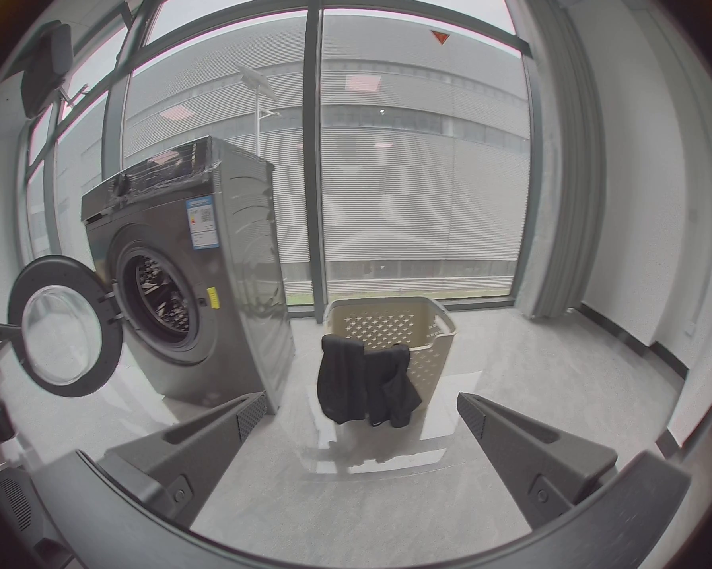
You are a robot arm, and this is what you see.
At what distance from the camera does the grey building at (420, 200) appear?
112.7 cm
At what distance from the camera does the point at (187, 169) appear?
31.7 cm
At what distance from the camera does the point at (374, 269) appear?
127.5 cm
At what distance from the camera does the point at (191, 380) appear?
55.0 cm
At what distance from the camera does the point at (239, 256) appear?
46.5 cm
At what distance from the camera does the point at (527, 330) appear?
106.2 cm
